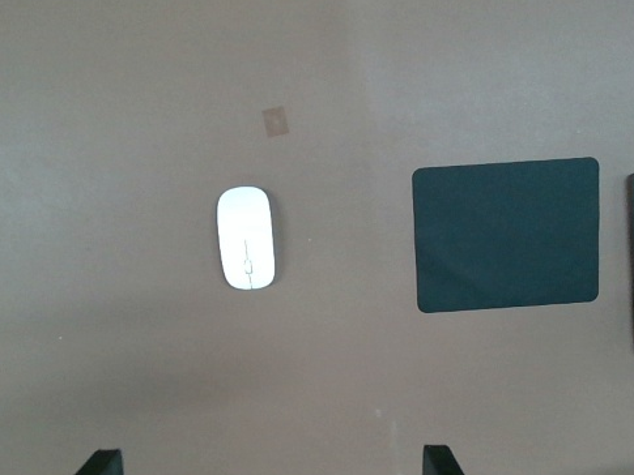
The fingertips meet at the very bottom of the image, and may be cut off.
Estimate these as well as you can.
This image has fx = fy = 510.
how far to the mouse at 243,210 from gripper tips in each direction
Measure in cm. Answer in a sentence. Move the gripper 6.0 cm left, 8.7 cm up and 40.2 cm forward.
